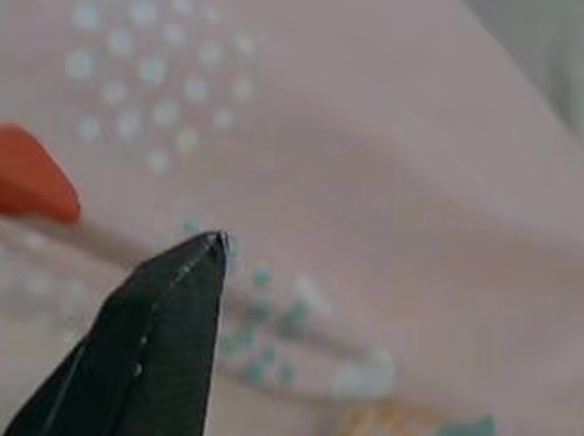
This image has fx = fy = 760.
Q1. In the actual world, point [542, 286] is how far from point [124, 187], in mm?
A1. 204 millimetres

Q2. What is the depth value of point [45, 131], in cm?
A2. 20.7 centimetres

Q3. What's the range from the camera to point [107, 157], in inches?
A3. 8.6 inches

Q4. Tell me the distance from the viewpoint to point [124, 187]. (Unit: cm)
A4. 22.1 centimetres

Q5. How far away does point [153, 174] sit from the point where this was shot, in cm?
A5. 22.8 centimetres

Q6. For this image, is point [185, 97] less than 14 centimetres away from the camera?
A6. nope

